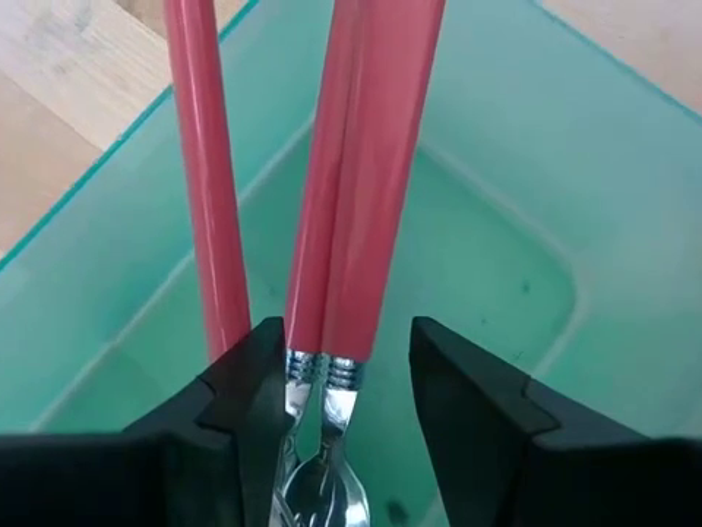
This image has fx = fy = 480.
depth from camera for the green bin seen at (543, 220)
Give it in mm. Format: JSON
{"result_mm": 168}

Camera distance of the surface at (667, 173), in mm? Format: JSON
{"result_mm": 173}

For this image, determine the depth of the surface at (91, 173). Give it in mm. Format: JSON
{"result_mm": 158}

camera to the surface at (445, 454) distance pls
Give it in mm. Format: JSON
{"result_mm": 93}

